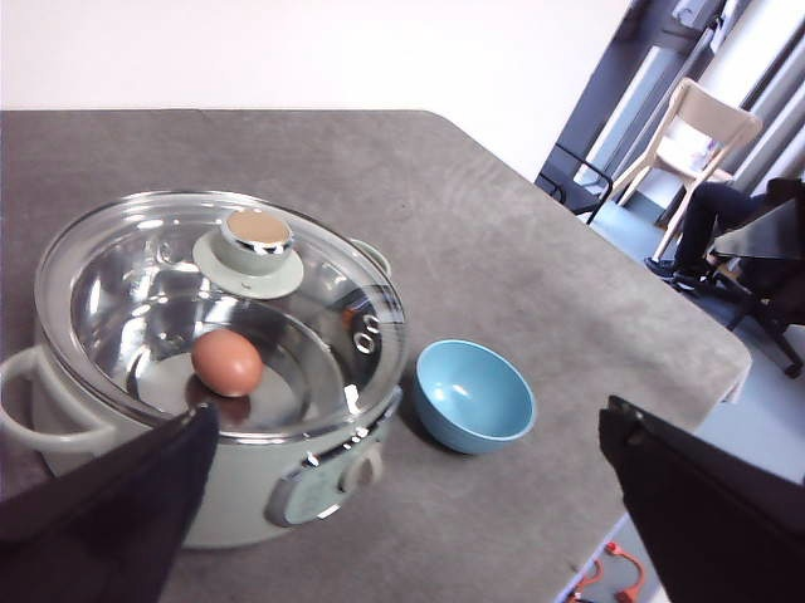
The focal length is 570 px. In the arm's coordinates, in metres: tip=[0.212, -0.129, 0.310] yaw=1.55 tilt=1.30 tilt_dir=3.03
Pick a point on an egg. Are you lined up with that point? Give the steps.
Egg: pixel (228, 363)
Going straight down, the gripper lands: below the picture
Error right in the picture: about -0.070 m
Error up in the picture: about 0.239 m
Picture right, in the arm's axes = (cos(yaw), sin(yaw)) = (cos(1.55), sin(1.55)) = (0.021, 1.000)
Picture up, in the arm's axes = (-sin(yaw), cos(yaw)) = (-1.000, 0.021)
Move = error right * picture right + error up * picture up = -0.070 * (0.021, 1.000) + 0.239 * (-1.000, 0.021) = (-0.240, -0.065) m
Target = tip + move = (0.212, -0.129) + (-0.240, -0.065) = (-0.028, -0.194) m
Distance to move = sqrt((-0.240)^2 + (-0.065)^2) = 0.249 m
Lined up (within 0.02 m)? 0.249 >= 0.02, so no
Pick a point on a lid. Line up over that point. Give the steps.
Lid: pixel (157, 270)
Going straight down, the gripper lands: below the picture
Error right in the picture: about -0.136 m
Error up in the picture: about 0.265 m
Picture right, in the arm's axes = (cos(yaw), sin(yaw)) = (cos(1.55), sin(1.55)) = (0.021, 1.000)
Picture up, in the arm's axes = (-sin(yaw), cos(yaw)) = (-1.000, 0.021)
Move = error right * picture right + error up * picture up = -0.136 * (0.021, 1.000) + 0.265 * (-1.000, 0.021) = (-0.268, -0.130) m
Target = tip + move = (0.212, -0.129) + (-0.268, -0.130) = (-0.056, -0.259) m
Distance to move = sqrt((-0.268)^2 + (-0.130)^2) = 0.298 m
Lined up before the move (within 0.02 m)? 0.298 >= 0.02, so no
